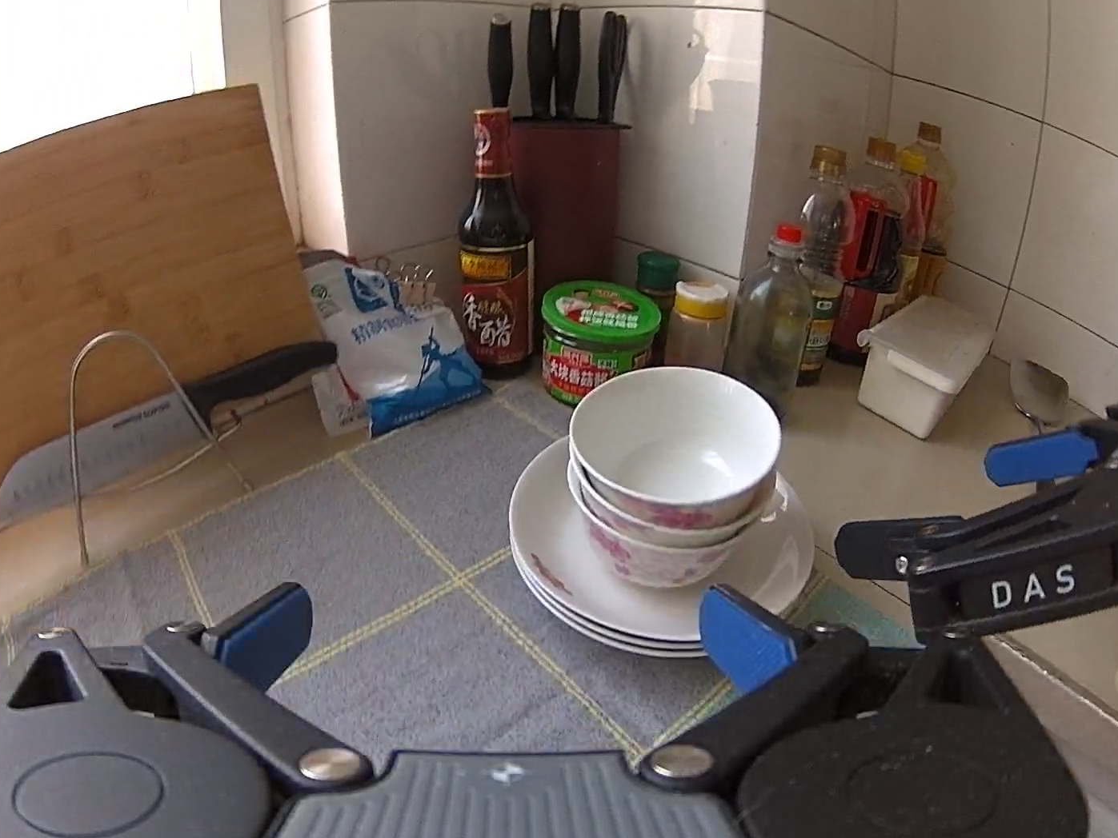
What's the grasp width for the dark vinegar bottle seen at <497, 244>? The breadth of the dark vinegar bottle seen at <497, 244> is about 0.06 m.
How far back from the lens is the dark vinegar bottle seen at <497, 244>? The estimated depth of the dark vinegar bottle seen at <497, 244> from the camera is 0.48 m.
